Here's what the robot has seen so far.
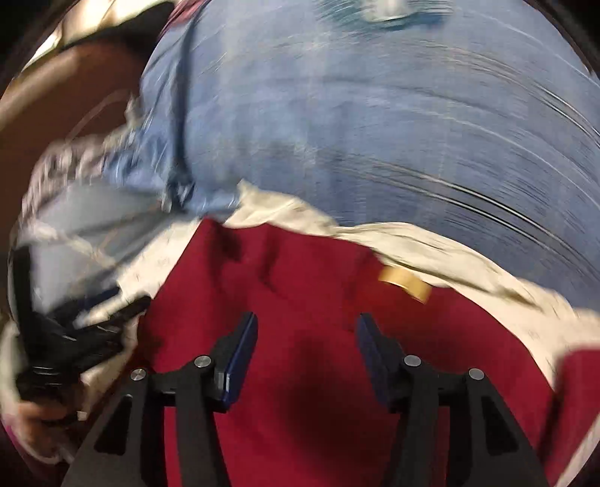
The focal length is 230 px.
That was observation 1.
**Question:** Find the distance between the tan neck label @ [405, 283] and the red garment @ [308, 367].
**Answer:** 11.6 cm.

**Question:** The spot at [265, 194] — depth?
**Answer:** 30.7 cm.

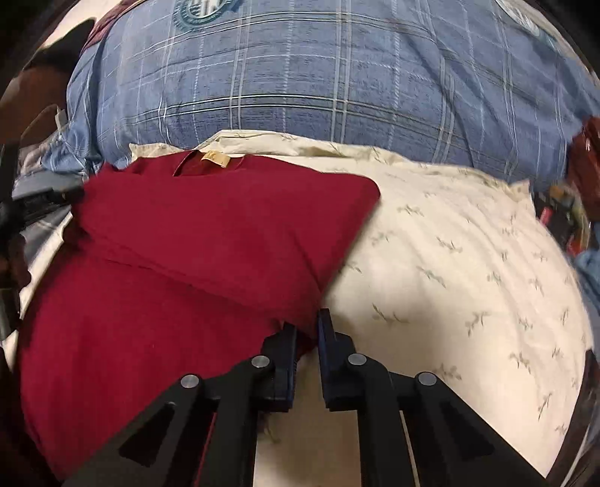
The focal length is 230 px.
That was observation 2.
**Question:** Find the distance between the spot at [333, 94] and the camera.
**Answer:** 26.8 cm.

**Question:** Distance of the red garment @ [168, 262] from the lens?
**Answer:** 13.7 cm.

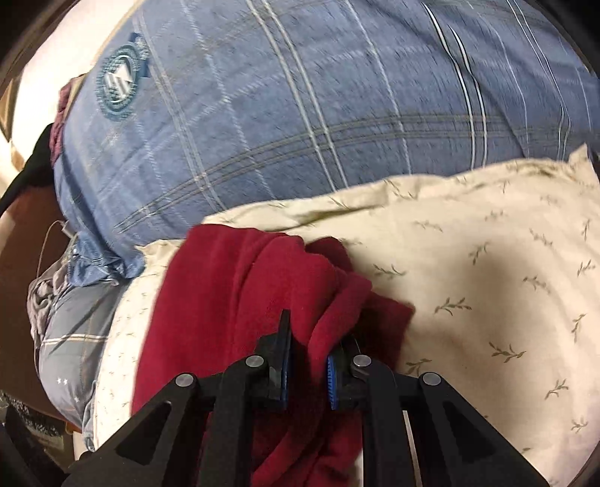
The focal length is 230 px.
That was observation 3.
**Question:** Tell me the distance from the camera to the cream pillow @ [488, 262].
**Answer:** 12.7 cm.

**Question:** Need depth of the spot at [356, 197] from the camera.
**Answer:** 22.1 cm.

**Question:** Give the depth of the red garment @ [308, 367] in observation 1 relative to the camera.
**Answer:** 15.7 cm.

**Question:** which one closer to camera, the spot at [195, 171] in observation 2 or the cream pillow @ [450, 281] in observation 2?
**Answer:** The cream pillow @ [450, 281] in observation 2.

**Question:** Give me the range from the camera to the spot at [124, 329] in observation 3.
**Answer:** 30.1 cm.

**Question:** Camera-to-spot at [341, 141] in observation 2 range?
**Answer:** 30.3 cm.

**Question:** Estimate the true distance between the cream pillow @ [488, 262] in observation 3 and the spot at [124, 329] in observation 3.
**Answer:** 50.2 cm.

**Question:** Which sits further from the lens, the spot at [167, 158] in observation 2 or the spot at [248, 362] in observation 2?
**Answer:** The spot at [167, 158] in observation 2.

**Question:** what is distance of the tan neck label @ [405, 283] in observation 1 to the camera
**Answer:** 19.9 cm.

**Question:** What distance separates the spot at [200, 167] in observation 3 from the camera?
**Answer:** 25.7 cm.

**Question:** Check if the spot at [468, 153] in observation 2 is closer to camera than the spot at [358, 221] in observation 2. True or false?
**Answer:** False.

